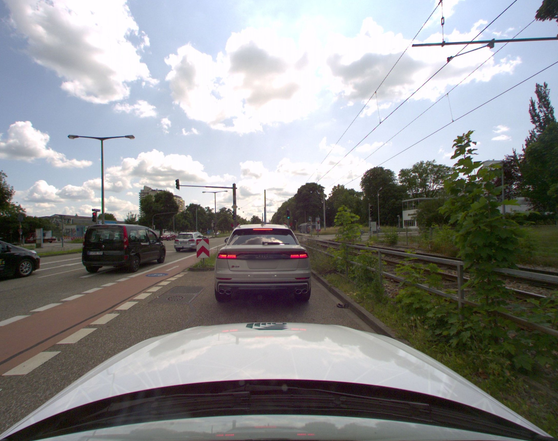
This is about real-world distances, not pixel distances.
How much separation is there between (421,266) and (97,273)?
996 centimetres

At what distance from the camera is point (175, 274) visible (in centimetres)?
849

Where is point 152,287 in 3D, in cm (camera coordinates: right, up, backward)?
(-335, -174, -628)

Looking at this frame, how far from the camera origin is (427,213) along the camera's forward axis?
24.7 m

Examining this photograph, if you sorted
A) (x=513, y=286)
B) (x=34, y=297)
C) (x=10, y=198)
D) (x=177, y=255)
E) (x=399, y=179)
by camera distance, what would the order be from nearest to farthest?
(x=34, y=297) → (x=513, y=286) → (x=177, y=255) → (x=10, y=198) → (x=399, y=179)

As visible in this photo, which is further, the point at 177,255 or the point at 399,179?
the point at 399,179

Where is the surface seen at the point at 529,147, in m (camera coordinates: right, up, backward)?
(11.14, 3.22, -12.05)

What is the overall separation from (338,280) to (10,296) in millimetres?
8111

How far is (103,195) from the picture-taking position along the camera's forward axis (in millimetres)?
21158

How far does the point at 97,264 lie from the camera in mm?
8122

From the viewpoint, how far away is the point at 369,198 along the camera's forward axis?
74599 millimetres

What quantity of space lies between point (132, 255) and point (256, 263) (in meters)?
6.42

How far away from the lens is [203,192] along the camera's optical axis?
180 feet

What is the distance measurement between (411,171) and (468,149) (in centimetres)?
7878

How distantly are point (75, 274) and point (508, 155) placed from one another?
108 ft

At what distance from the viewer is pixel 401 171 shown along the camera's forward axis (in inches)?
2879

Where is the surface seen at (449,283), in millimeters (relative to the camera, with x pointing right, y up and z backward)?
(4466, -1653, -6838)

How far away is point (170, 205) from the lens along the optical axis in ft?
191

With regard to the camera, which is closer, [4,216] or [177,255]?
[177,255]

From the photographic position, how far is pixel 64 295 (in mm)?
5554

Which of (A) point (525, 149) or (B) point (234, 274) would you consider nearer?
(B) point (234, 274)

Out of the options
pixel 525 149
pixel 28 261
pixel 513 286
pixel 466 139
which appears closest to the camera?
pixel 466 139

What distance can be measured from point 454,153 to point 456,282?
16.7 ft
